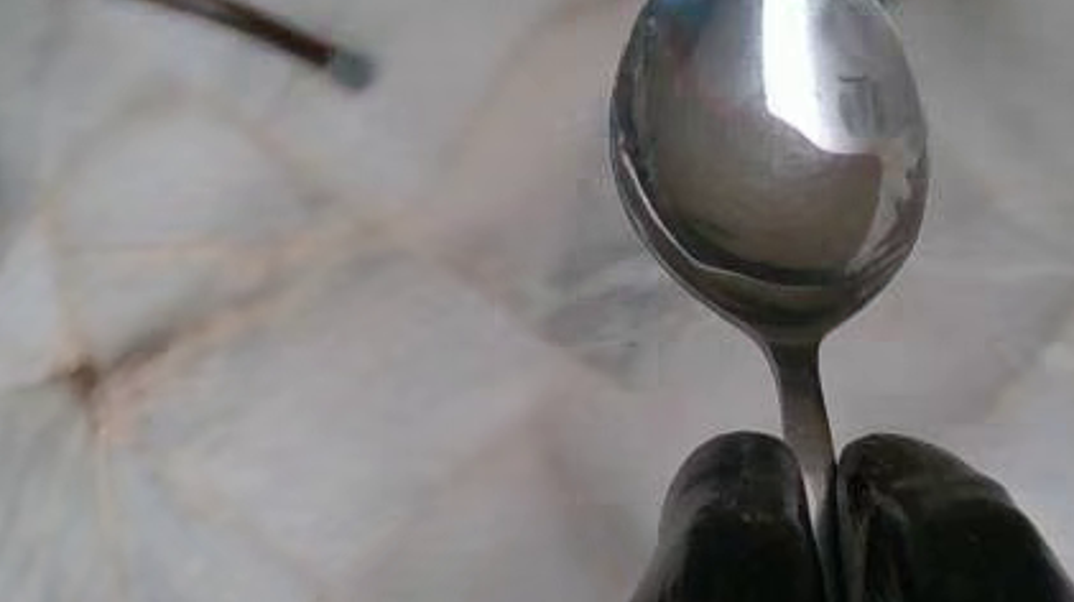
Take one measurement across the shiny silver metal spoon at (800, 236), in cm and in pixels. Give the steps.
Physical span ≈ 3.1 cm
Edge pixels: (696, 295), (928, 165)
Span in pixels = √((928 − 696)² + (295 − 165)²) = 266 px
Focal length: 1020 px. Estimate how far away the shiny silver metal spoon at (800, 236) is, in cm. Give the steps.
Distance from the camera = focal length × physical span / span in pixels = 1020 × 3.1 / 266 = 11.9 cm
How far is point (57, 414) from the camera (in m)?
0.783
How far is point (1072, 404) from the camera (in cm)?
67.3
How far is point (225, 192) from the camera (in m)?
0.817
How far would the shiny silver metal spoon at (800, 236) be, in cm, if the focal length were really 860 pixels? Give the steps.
Distance from the camera = focal length × physical span / span in pixels = 860 × 3.1 / 266 = 10.0 cm
